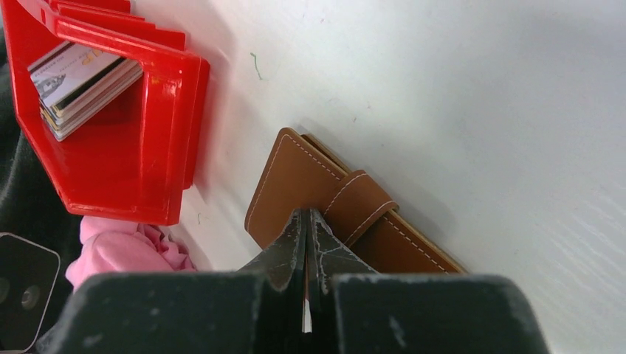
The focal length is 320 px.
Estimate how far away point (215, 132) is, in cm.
20.4
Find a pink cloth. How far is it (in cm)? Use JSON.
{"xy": [125, 247], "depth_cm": 26.5}
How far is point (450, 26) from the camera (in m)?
0.106
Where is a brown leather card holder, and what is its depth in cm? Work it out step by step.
Position in the image: (307, 180)
Edge pixels: (260, 181), (446, 254)
Apparent size = √((446 - 260)² + (254 - 181)²) = 200 px
Physical size ≈ 9.4 cm
Distance = focal length × physical size / apparent size = 320 × 9.4 / 200 = 15.0 cm
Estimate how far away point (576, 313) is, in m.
0.098
